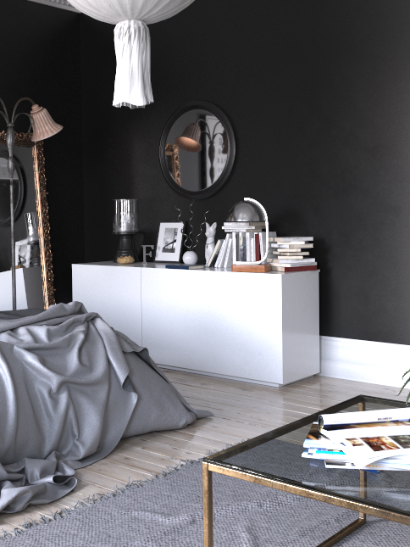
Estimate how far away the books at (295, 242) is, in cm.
612.0
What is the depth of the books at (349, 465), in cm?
239.4
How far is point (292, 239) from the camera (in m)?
6.080
